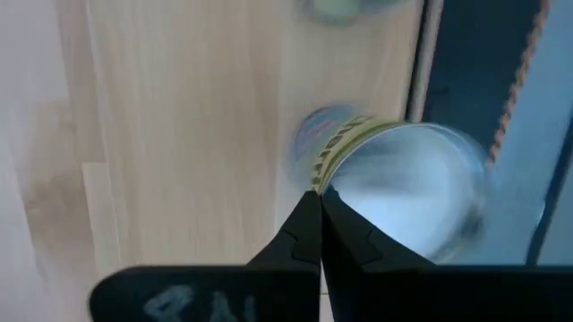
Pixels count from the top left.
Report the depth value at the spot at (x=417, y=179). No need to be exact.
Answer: 122 mm
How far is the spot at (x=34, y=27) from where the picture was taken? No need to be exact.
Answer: 198 mm
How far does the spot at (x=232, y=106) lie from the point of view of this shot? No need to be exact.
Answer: 187 mm
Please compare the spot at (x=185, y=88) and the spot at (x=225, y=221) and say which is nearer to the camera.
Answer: the spot at (x=185, y=88)
